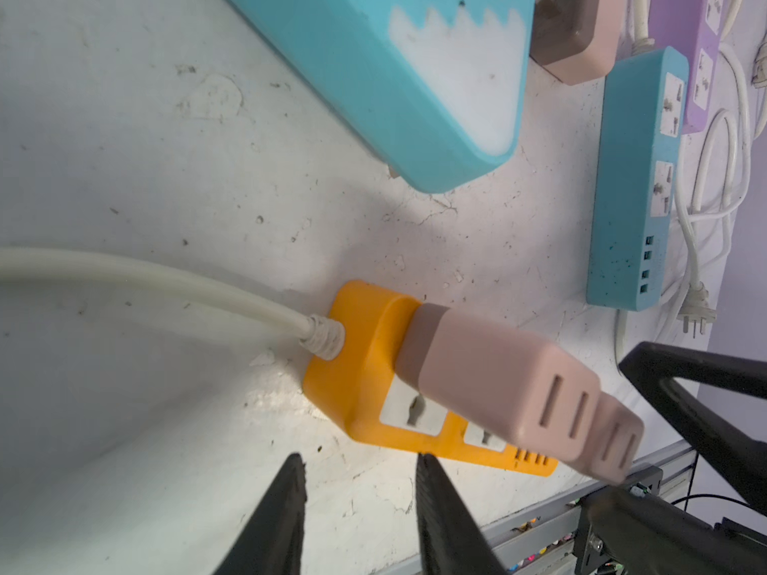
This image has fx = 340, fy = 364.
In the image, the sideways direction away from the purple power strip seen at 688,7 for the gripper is left.
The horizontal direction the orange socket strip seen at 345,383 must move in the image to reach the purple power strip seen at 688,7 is right.
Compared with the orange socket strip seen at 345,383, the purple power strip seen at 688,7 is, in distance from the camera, farther.
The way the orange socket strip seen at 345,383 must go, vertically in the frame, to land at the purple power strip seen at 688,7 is up.
